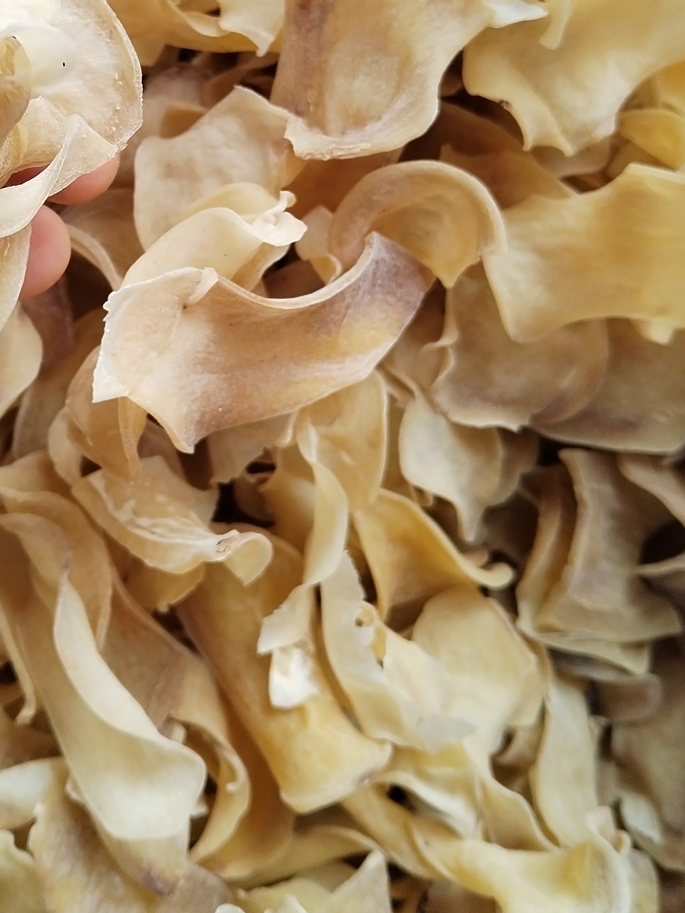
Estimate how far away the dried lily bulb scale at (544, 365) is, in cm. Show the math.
Endpoints: (440, 342), (608, 342)
Actual span ≈ 3.3 cm
Span in pixels = 608 − 440 = 168 px
Focal length ≈ 1440 px
Depth = focal length × actual span ÷ span in pixels = 1440 × 3.3 ÷ 168 = 28.3 cm
